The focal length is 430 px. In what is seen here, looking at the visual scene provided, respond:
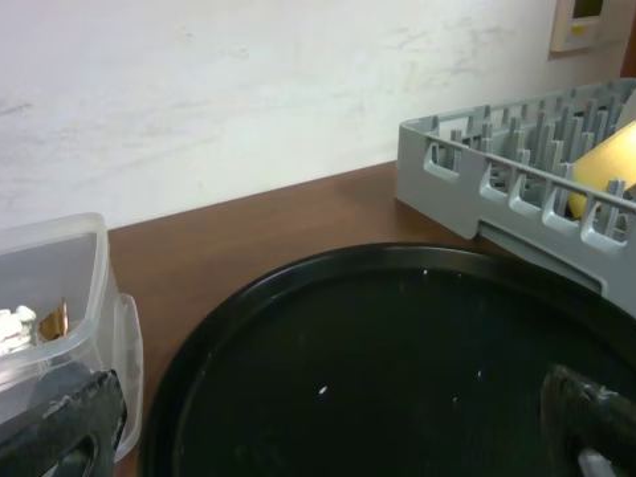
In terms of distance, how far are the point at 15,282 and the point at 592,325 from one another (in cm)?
47.7

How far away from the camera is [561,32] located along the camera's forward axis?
0.778 m

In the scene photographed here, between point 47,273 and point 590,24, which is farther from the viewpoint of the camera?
point 590,24

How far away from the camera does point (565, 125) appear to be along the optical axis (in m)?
0.598

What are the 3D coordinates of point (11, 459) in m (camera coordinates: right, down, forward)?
(-0.046, 0.033, 0.065)

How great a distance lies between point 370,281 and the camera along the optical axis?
421 mm

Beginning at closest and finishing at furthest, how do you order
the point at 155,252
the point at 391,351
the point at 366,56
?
the point at 391,351
the point at 155,252
the point at 366,56

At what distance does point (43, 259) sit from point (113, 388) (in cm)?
32.1

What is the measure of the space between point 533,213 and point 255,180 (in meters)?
0.391

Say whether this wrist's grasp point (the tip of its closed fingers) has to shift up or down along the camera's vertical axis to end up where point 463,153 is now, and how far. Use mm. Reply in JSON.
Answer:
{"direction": "up", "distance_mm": 127}

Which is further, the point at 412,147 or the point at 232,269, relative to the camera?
the point at 412,147

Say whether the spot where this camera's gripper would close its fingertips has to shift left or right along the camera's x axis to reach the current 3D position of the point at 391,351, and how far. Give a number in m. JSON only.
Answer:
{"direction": "right", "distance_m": 0.056}

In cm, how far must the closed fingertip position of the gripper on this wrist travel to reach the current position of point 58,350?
18.6

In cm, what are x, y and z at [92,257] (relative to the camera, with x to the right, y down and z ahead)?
(-18.8, 1.6, 36.4)

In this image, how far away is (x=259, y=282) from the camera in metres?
0.391

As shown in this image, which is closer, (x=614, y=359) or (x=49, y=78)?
(x=614, y=359)

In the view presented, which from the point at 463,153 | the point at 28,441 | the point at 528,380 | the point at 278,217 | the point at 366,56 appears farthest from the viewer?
the point at 366,56

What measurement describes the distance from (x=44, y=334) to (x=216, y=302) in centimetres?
14.2

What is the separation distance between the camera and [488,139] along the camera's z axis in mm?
622

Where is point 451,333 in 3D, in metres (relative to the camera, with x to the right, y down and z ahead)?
(0.110, 0.078, 0.352)

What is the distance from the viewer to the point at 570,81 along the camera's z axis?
85.4 cm

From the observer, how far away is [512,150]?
2.040 feet

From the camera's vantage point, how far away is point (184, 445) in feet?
0.912

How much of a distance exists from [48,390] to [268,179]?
18.16 inches

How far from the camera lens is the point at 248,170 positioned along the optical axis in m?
0.634

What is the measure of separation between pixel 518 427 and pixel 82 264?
0.356m

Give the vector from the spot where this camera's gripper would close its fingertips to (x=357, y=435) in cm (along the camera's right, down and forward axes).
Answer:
(2.3, 9.4, 18.3)
